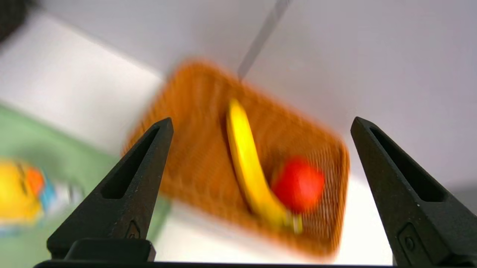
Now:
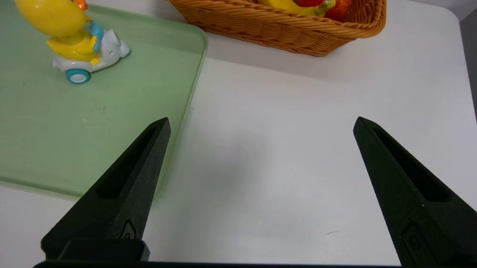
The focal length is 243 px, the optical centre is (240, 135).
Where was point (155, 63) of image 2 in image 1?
hidden
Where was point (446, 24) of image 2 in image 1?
hidden
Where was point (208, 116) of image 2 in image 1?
out of view
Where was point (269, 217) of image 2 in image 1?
out of view
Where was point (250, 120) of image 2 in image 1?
out of view
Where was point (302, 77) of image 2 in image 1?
[258, 252]
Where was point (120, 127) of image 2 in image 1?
out of view
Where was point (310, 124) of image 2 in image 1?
out of view
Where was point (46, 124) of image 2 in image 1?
out of view
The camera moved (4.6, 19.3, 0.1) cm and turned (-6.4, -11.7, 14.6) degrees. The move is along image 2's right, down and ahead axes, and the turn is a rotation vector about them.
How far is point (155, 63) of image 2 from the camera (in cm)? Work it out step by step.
Same point in image 1: hidden, so can't triangulate
Estimated depth ≈ 33.7 cm
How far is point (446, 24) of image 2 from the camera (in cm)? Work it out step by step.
Same point in image 1: hidden, so can't triangulate
Estimated depth ≈ 40.8 cm
